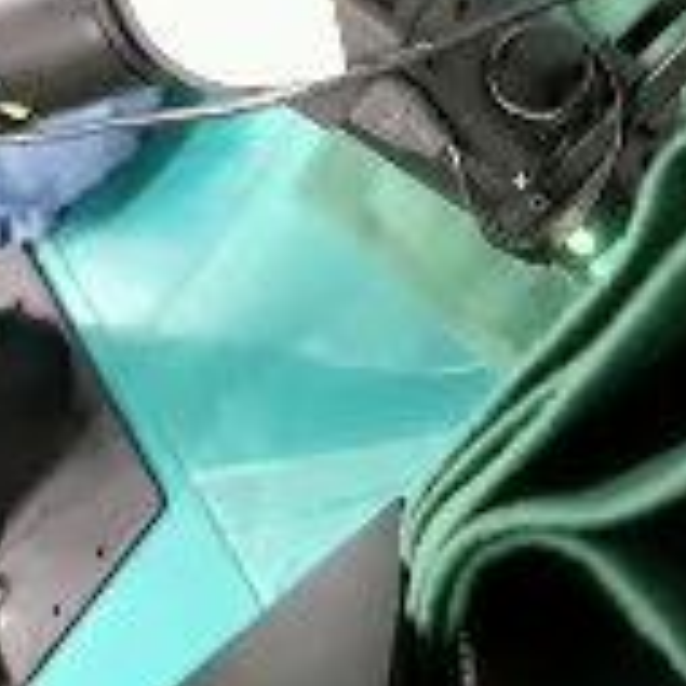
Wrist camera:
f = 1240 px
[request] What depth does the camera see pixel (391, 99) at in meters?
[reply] 0.356
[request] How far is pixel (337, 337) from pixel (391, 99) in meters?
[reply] 0.253
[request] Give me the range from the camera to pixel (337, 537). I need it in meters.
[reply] 0.585
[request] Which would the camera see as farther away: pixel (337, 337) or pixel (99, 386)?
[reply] pixel (99, 386)
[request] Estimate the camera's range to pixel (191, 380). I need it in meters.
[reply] 0.667
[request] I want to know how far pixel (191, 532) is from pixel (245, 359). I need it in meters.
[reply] 0.097
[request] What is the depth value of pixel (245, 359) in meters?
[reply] 0.641
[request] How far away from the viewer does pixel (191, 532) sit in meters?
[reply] 0.653
